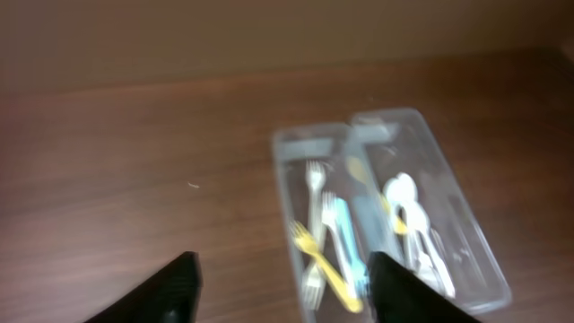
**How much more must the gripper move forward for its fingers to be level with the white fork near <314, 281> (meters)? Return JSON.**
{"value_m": 0.248}

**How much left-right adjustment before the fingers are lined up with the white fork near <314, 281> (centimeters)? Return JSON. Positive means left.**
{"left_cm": -4.2}

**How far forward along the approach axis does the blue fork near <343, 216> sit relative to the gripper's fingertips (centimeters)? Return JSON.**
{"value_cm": 33.6}

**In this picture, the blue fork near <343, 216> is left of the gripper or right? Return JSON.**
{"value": "right"}

